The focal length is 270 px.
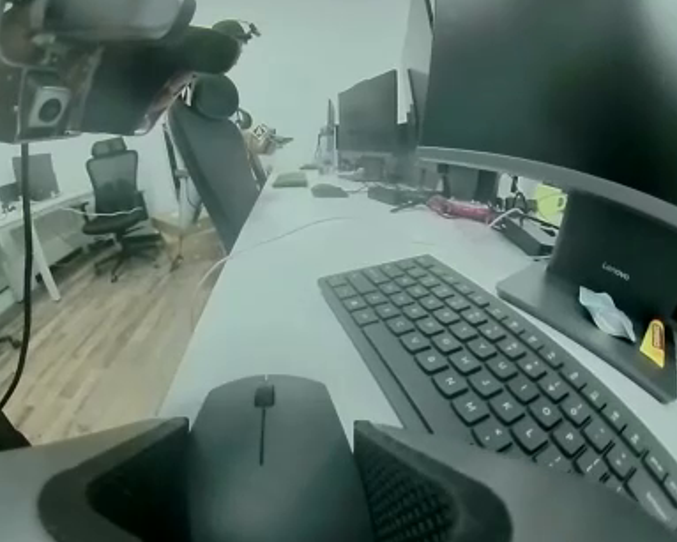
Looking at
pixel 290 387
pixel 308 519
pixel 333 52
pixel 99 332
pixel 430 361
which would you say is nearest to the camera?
pixel 308 519

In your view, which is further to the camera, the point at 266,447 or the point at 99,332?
the point at 99,332

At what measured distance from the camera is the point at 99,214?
1.632 meters

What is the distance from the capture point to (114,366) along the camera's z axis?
94.2 cm

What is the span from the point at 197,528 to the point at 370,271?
25.0 cm

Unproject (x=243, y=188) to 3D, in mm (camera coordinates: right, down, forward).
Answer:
(-233, -215, 632)

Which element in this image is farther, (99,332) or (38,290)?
(38,290)

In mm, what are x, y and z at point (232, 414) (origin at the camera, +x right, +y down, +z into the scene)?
(-39, 56, 89)

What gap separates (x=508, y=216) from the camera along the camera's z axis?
1.706 ft

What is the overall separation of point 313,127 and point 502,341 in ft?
8.703

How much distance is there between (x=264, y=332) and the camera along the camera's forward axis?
199 mm

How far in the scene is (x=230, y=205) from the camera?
50.1cm

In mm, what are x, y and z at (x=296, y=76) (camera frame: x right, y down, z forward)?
(-305, -1804, 2181)

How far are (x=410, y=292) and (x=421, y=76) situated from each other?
82.6 centimetres

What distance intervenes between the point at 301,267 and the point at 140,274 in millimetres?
2187

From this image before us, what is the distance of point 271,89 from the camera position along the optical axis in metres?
2.172

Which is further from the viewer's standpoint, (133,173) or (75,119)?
(133,173)

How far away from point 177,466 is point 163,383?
1.182 metres

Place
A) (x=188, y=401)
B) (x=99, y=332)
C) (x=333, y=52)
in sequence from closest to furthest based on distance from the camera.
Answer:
(x=188, y=401) → (x=99, y=332) → (x=333, y=52)

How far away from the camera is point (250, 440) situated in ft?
0.260

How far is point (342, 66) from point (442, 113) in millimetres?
2553

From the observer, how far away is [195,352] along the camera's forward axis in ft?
0.560

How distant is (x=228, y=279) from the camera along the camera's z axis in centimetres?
27.5
